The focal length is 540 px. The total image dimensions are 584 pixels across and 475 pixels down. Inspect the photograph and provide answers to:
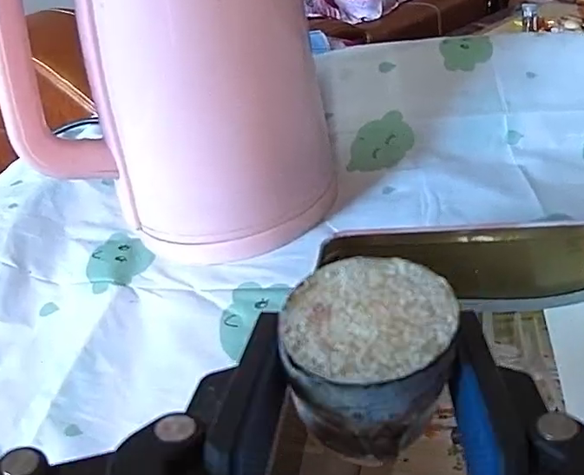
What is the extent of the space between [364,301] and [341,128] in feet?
1.007

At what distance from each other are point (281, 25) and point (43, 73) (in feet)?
3.393

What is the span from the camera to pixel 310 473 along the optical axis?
17.9cm

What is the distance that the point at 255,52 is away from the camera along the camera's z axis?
0.865 feet

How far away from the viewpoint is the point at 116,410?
218 millimetres

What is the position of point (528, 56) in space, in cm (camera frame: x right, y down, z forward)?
(18.9, -14.6, 38.0)

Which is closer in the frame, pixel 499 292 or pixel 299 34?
pixel 499 292

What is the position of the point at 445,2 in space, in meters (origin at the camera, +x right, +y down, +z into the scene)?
(0.847, -1.329, 2.701)

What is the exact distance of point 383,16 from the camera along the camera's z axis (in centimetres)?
245.4

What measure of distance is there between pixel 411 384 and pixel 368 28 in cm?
246.1

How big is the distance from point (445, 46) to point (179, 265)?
27.2 centimetres

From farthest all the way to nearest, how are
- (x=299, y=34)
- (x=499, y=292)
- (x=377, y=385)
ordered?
(x=299, y=34), (x=499, y=292), (x=377, y=385)

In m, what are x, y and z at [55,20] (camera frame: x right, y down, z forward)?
(-0.624, -0.532, 1.183)

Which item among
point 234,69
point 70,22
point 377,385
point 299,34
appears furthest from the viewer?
point 70,22

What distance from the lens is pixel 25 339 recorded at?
0.880 feet

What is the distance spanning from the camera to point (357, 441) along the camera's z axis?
0.327ft

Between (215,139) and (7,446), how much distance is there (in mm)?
188

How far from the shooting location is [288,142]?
295 millimetres

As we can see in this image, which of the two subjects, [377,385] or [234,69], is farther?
[234,69]

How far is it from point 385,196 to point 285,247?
74 mm

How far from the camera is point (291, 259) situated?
0.977 ft

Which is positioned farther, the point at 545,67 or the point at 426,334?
the point at 545,67

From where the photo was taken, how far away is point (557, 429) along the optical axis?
73 mm
